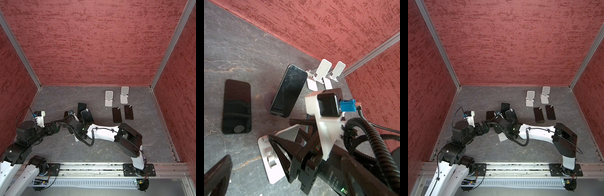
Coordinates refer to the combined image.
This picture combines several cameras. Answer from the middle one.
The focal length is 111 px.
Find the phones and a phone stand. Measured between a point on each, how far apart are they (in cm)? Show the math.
Phones: pixel (236, 106), depth ≈ 30.5 cm
Phone stand: pixel (265, 149), depth ≈ 30.6 cm
Gap in the image plane ≈ 13.5 cm
Depth gap = 30.6 - 30.5 = 0.1 cm
Straight-line distance = √(gap in the image plane² + depth gap²) = √(13.5² + 0.1²) = 13.5 cm
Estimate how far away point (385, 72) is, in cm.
71.8
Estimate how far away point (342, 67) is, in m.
0.62
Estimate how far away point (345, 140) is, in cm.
15.2
